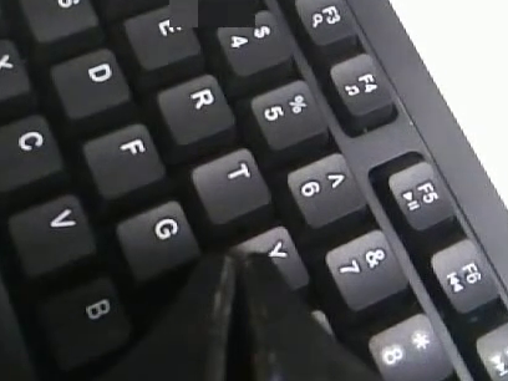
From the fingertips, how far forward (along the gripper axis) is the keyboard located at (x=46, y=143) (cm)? 2.3 centimetres or so.
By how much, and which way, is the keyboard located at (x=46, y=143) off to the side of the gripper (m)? 0.040 metres to the left or so.
